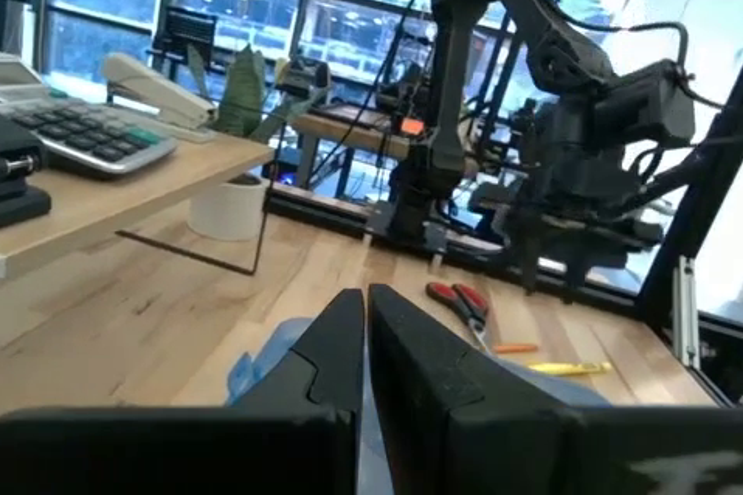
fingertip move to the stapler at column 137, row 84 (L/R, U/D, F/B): Left 17.8 cm; up 1.6 cm; forward 38.2 cm.
